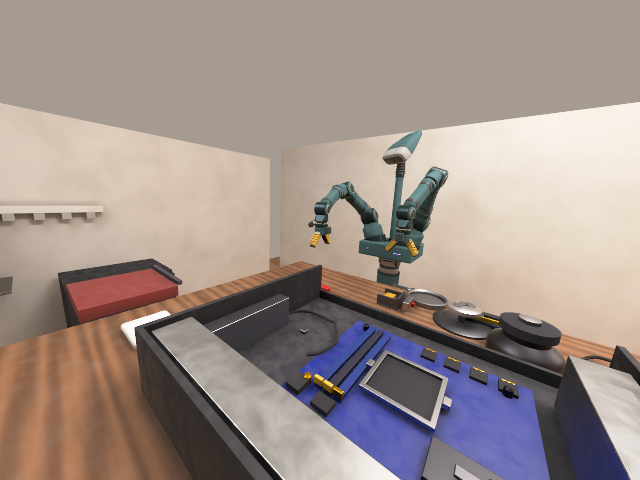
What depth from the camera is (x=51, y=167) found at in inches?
64.66

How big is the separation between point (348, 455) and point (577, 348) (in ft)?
3.35

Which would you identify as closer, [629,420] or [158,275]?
[629,420]

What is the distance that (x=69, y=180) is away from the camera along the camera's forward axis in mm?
1721

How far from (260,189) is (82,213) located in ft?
5.81

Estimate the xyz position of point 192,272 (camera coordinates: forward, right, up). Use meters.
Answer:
(2.556, -1.452, -0.370)

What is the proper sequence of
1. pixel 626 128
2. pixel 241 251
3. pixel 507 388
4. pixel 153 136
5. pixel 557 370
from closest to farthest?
pixel 507 388 < pixel 557 370 < pixel 626 128 < pixel 153 136 < pixel 241 251

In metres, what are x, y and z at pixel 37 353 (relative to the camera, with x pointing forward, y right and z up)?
(0.651, -0.819, -0.329)

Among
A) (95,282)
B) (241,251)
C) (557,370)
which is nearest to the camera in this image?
(557,370)

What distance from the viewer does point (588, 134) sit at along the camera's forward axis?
62.47 inches

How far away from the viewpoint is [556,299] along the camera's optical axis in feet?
5.86

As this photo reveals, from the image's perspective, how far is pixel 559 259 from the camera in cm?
174.9

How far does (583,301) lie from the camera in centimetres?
169.8

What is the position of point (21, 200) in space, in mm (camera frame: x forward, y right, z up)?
(1560, -2075, 275)

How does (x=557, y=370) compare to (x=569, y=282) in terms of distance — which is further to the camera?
(x=569, y=282)

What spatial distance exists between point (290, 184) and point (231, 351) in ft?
10.29

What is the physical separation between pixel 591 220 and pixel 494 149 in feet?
2.76

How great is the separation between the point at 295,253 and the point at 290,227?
1.357 ft

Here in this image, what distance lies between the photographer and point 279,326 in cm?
78.6

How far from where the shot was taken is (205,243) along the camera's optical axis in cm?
262.4

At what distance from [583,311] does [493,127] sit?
5.238 ft

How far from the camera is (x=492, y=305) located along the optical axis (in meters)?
2.05

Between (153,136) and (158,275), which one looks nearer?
(158,275)
